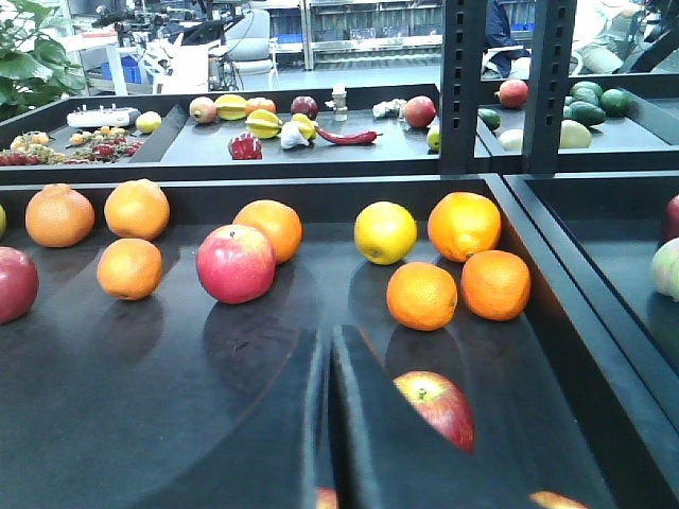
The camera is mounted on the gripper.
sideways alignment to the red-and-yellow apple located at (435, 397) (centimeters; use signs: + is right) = 8
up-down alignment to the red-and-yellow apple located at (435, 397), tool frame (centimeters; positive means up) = -17
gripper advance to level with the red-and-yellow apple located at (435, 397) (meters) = 0.20
